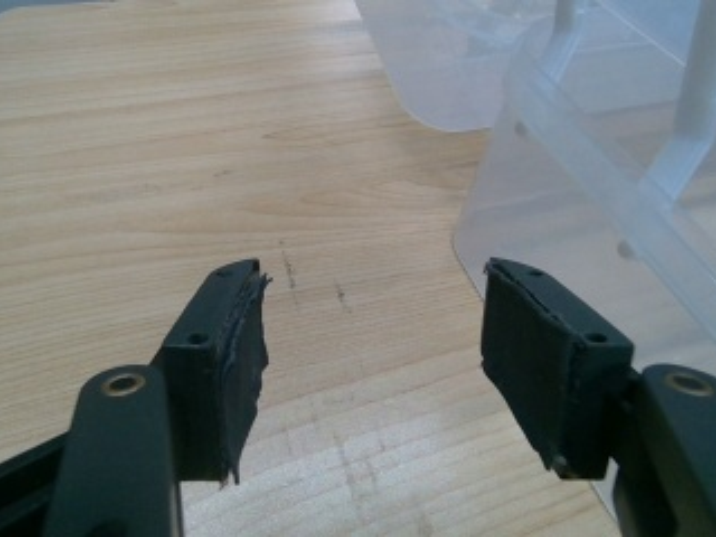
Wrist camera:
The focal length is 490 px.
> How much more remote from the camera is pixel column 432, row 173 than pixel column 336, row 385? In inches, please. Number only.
3.3
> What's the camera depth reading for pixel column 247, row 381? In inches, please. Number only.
3.3
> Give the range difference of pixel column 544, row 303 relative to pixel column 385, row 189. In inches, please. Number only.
-7.4
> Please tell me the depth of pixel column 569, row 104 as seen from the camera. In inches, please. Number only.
6.3
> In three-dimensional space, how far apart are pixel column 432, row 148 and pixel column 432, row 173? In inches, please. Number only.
0.9
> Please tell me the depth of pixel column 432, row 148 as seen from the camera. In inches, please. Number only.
11.8
